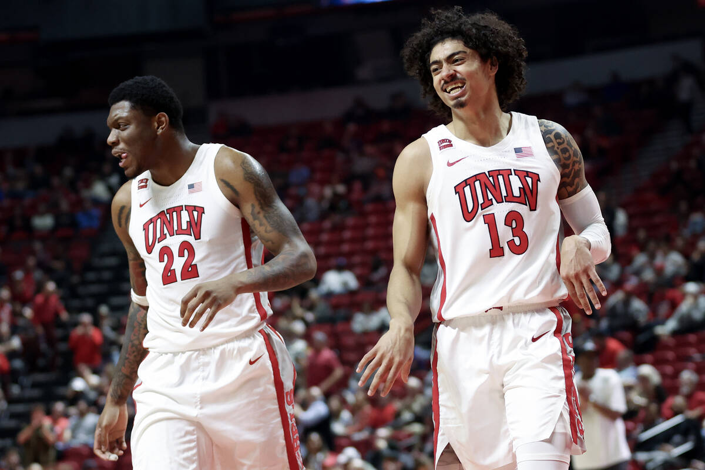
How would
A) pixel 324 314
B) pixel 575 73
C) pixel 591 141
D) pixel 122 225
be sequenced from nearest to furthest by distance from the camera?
pixel 122 225, pixel 324 314, pixel 591 141, pixel 575 73

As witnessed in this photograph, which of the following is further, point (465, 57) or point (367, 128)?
point (367, 128)

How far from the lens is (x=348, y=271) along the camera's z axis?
1535 centimetres

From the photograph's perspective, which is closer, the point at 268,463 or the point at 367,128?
the point at 268,463

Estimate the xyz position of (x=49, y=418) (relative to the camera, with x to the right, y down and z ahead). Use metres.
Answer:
(-4.57, 2.76, 12.75)

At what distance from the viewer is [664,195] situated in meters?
16.7

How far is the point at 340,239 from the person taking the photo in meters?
17.1

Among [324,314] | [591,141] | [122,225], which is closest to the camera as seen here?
[122,225]

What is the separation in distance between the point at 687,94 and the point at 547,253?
677 inches

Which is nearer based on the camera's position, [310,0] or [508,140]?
[508,140]

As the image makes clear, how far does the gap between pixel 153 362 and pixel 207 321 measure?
657mm

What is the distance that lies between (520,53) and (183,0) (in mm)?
17366

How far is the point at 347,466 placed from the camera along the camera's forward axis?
902 centimetres

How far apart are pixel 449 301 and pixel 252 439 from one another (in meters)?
1.05

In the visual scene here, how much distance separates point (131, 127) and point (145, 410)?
1.32 metres

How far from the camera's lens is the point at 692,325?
1201 centimetres

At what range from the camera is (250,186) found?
388cm

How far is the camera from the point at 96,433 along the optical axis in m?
4.18

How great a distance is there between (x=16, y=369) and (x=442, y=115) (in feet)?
40.5

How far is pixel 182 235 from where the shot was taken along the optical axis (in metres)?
3.87

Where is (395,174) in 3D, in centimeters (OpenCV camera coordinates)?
(19, -27, 375)

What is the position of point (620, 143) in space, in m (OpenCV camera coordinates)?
(5.99, -2.06, 18.91)

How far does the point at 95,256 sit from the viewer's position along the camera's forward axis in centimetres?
1847
